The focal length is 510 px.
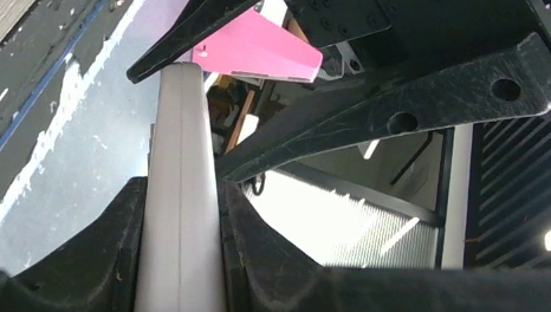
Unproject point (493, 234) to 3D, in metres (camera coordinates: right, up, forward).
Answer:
(1.643, -0.591, 4.306)

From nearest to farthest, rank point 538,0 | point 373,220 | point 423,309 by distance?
1. point 423,309
2. point 538,0
3. point 373,220

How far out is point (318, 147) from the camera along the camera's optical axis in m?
0.185

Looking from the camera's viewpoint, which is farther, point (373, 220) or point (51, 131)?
point (373, 220)

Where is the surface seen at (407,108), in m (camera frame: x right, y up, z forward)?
(0.042, 0.016, 0.174)

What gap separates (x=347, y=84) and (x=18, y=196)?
27.7 centimetres

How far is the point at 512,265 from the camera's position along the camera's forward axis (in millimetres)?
3992

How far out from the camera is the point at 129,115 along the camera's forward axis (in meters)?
0.576

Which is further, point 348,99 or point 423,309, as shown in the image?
point 348,99

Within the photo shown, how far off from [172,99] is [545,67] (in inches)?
4.23

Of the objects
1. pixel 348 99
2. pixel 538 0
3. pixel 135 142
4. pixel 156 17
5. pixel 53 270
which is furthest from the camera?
pixel 135 142

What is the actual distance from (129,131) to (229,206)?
0.522 metres

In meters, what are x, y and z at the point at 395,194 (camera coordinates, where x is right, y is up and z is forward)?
(1.113, -0.354, 5.186)

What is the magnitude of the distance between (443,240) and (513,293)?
476.7cm

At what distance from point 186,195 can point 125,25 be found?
389mm

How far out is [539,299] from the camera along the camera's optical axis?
0.037 metres

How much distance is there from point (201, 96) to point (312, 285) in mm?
124

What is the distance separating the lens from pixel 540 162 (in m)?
4.063

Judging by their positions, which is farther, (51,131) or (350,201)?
(350,201)

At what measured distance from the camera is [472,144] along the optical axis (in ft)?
15.864

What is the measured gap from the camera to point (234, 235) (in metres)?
0.096

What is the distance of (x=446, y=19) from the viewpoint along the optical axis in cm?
16.9

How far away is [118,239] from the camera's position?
0.091 m
